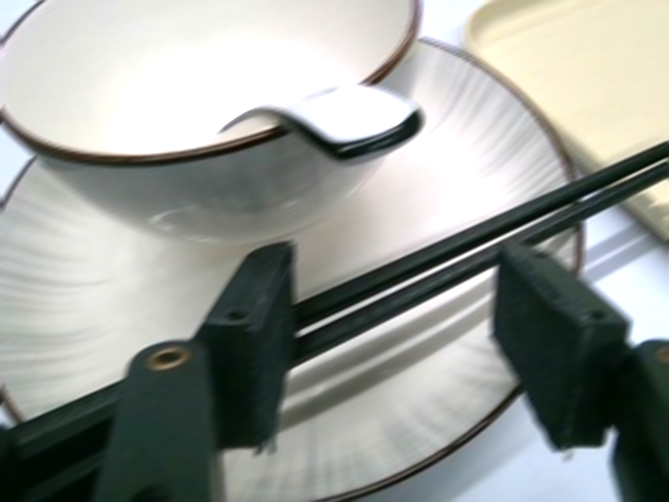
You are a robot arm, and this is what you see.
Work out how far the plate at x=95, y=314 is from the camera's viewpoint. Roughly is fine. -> 149 mm
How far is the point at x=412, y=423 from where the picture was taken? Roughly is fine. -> 113 mm
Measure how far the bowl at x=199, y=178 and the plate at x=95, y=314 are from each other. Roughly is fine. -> 80 mm
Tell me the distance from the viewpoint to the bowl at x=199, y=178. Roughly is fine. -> 97 mm
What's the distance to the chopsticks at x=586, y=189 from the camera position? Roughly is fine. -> 124 mm
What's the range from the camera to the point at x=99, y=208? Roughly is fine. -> 116 mm
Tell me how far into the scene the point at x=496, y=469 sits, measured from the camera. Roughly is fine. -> 121 mm
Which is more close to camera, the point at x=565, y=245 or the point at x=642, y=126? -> the point at x=565, y=245
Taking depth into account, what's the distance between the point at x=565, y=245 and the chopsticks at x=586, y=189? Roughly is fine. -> 27 mm
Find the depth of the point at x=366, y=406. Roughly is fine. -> 125 mm
